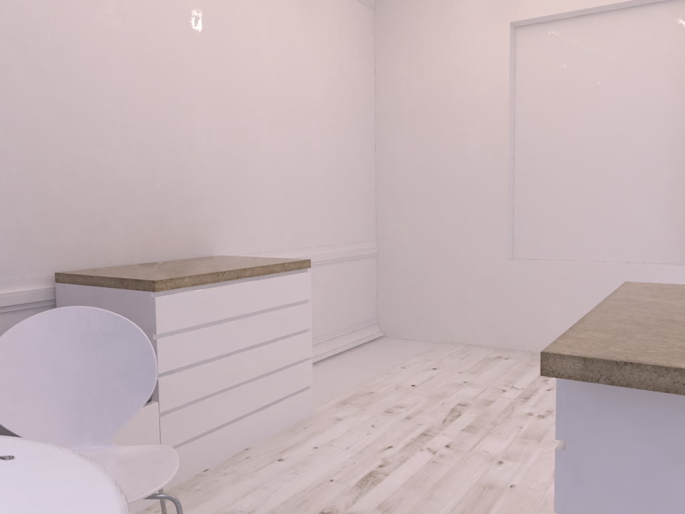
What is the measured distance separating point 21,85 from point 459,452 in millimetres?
2494

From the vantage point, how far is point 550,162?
14.7ft

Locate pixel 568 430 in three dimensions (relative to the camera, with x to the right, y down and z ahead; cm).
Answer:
(46, 35, 120)

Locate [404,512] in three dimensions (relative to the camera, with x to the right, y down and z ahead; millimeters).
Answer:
(226, 933, 2164)

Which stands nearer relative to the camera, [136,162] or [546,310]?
[136,162]

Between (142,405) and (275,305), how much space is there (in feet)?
4.15

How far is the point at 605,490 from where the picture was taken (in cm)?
117

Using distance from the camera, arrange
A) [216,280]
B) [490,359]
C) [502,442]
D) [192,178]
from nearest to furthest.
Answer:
1. [216,280]
2. [502,442]
3. [192,178]
4. [490,359]

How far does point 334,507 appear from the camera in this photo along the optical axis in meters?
2.21

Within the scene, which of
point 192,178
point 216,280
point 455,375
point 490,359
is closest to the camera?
point 216,280

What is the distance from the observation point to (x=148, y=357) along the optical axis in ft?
5.57

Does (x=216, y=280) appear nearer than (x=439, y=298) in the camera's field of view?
Yes

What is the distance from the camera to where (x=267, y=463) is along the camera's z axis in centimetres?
260

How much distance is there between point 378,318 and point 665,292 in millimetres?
3526

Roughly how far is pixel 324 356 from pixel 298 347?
4.49ft

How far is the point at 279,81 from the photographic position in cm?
398

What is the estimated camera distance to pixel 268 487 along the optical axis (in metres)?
2.37

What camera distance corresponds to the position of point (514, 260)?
454cm

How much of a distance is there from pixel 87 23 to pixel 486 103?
2.92 metres

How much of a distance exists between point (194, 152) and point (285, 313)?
3.61 ft

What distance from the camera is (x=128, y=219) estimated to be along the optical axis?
9.82 ft

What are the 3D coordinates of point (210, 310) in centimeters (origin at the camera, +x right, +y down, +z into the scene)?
(-56, 23, 253)
